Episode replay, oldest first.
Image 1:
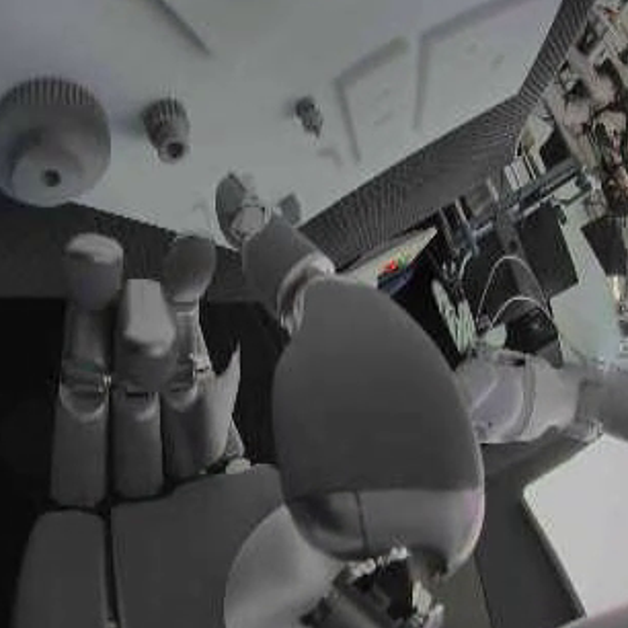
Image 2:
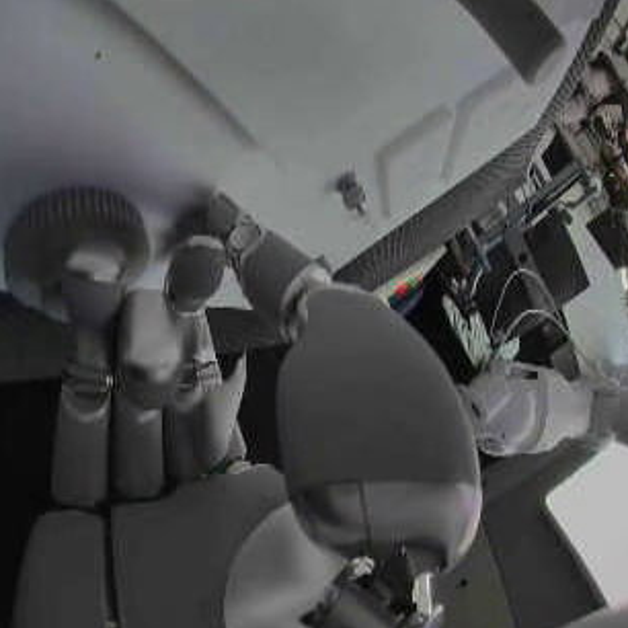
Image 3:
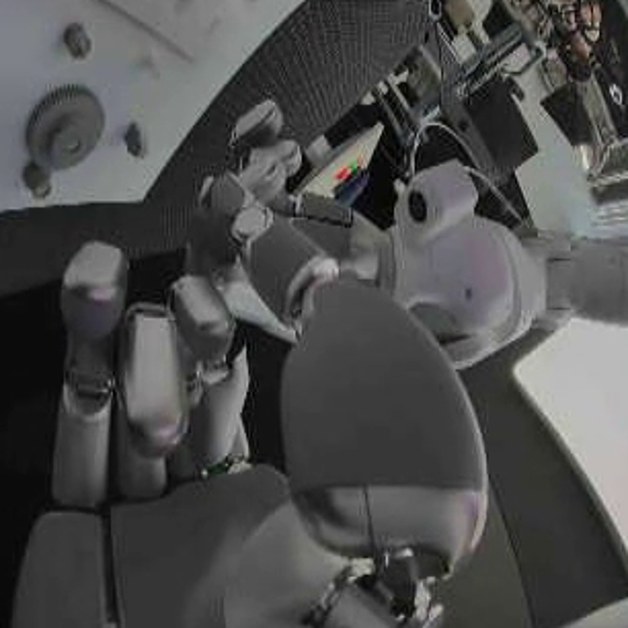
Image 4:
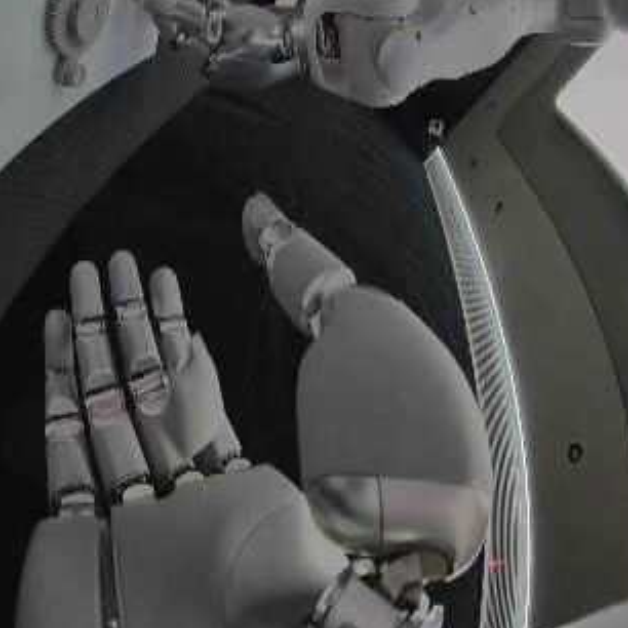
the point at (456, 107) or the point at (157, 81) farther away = point at (456, 107)
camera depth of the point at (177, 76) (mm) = 351
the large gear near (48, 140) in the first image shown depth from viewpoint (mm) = 66
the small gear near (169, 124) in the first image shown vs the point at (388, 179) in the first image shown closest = small gear near (169, 124) in the first image shown
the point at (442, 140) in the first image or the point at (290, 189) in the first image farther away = point at (442, 140) in the first image
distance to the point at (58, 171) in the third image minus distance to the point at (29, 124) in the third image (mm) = 50
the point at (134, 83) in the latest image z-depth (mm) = 239
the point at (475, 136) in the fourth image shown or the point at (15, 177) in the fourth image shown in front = point at (15, 177) in the fourth image shown
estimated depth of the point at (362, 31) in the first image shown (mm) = 124
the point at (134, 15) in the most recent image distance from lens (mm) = 166
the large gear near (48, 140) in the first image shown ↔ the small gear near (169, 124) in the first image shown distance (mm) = 57
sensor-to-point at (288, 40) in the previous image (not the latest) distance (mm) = 246
